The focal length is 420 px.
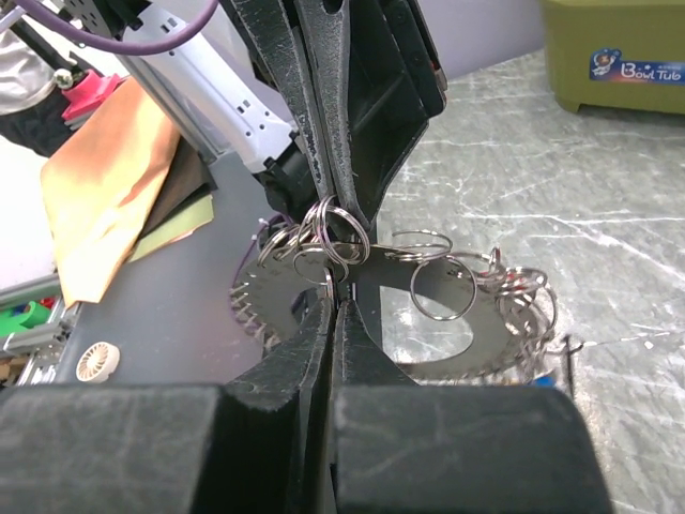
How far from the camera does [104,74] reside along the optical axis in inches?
50.45

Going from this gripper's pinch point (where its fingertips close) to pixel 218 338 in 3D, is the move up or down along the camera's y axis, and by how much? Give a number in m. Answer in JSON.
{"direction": "down", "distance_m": 0.096}

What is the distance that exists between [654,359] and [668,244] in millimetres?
129

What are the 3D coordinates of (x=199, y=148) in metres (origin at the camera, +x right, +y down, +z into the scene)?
(-0.304, -0.215, 0.844)

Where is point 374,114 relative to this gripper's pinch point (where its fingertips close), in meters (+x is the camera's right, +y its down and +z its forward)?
(0.014, -0.072, 0.011)

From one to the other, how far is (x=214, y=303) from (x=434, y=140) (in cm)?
41.2

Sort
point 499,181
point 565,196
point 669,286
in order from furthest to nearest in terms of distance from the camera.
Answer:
point 499,181 → point 565,196 → point 669,286

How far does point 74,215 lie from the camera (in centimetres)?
79.7

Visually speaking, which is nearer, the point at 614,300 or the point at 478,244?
the point at 614,300

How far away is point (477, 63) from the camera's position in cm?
74.0

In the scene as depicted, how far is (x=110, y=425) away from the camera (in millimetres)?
32

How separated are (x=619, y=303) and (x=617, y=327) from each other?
2.6 centimetres

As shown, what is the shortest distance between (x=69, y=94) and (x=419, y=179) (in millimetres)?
1184

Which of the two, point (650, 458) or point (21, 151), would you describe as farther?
point (21, 151)

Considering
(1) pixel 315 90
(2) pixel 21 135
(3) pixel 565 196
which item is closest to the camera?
(1) pixel 315 90

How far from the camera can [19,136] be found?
1.25 m

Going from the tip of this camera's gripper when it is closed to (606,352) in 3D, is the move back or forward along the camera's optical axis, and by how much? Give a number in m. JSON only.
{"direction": "forward", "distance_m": 0.244}

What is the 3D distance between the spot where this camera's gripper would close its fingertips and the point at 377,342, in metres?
0.35

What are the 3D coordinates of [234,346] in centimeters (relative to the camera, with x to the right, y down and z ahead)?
(-15.3, 12.1, 55.6)

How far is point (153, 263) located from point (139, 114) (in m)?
0.37

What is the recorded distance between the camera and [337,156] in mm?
140

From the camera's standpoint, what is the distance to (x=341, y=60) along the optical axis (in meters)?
0.14

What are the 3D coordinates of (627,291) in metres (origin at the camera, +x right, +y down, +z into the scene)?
(0.277, 0.037, 0.416)

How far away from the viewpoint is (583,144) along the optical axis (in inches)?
21.31

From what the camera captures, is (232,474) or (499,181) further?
(499,181)

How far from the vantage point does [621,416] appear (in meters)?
0.36

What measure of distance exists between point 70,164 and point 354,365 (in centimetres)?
101.6
